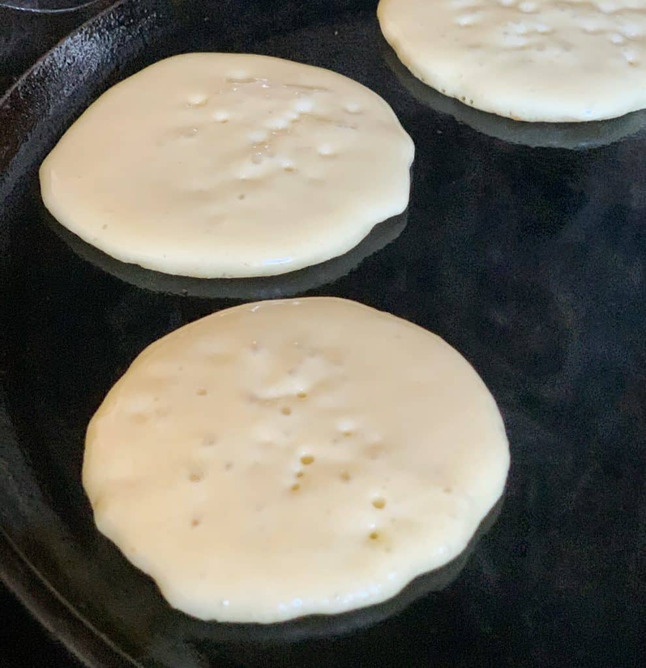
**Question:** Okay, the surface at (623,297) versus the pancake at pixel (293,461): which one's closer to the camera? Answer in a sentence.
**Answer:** Comparing the surface at (623,297) with the pancake at pixel (293,461), the nearer to the camera is the pancake at pixel (293,461).

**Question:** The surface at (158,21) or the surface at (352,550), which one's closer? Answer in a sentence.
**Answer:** Of the surface at (352,550) and the surface at (158,21), the one in front from the camera's view is the surface at (352,550).

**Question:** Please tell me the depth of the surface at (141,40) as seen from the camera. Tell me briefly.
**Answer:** The depth at the surface at (141,40) is 18.4 inches.

